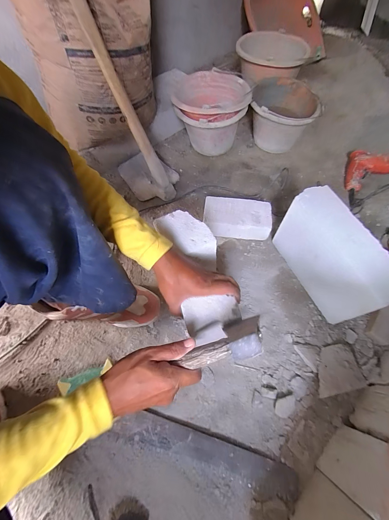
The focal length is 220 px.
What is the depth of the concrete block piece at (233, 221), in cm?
67.9
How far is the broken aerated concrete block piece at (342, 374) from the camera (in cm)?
52.9
